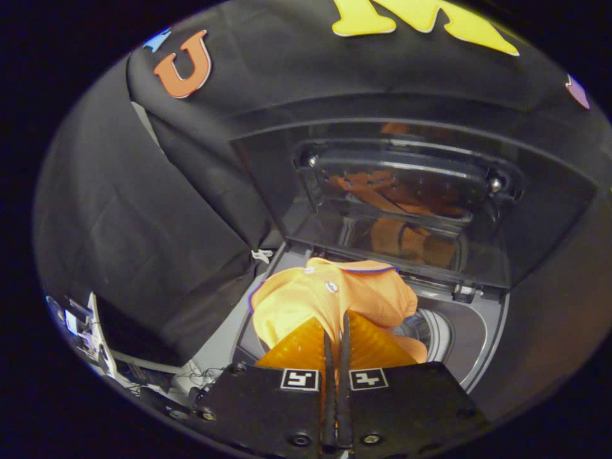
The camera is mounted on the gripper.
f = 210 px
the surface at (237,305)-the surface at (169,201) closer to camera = The surface at (169,201).
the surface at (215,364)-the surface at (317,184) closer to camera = The surface at (317,184).
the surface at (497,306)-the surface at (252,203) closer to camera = The surface at (497,306).
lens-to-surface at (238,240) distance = 109.7 cm.
